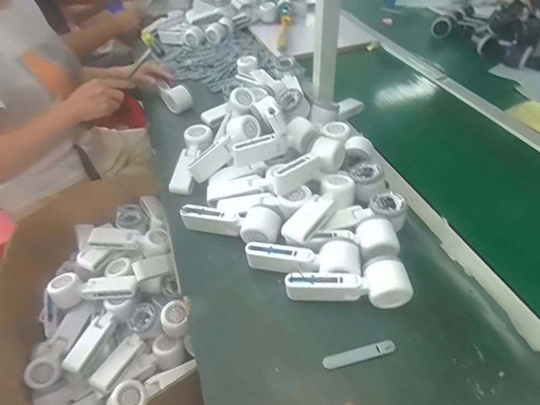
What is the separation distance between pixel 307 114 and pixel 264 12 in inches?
27.70

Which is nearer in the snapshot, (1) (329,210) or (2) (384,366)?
(2) (384,366)

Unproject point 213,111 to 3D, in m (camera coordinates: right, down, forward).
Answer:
(-0.126, -0.202, 0.796)

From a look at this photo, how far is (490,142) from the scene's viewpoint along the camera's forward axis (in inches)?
25.60

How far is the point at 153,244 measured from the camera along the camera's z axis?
0.74 metres

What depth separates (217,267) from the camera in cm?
58.2

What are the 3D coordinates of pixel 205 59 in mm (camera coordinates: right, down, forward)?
(-196, -433, 1083)

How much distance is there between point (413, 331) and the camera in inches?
18.82

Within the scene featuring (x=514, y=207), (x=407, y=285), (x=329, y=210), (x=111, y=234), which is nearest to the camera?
(x=407, y=285)

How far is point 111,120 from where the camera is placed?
3.696 ft

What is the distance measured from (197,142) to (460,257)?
51.8cm

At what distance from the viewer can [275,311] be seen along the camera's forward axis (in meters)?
0.51

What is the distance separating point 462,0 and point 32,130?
1.53m

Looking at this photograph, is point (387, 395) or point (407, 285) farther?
point (407, 285)

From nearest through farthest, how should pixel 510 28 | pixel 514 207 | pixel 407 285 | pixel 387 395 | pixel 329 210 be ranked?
1. pixel 387 395
2. pixel 407 285
3. pixel 329 210
4. pixel 514 207
5. pixel 510 28

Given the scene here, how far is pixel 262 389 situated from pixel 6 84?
2.702 ft

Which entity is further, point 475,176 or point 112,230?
point 112,230

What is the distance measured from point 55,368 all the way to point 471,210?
2.723 feet

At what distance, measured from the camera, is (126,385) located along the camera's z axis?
0.60 meters

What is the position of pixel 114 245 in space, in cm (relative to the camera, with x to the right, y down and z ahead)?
(-32.1, 9.0, 74.0)

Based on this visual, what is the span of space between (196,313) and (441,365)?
0.34 metres

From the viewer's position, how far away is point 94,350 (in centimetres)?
65.3

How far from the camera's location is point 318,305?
1.648 feet
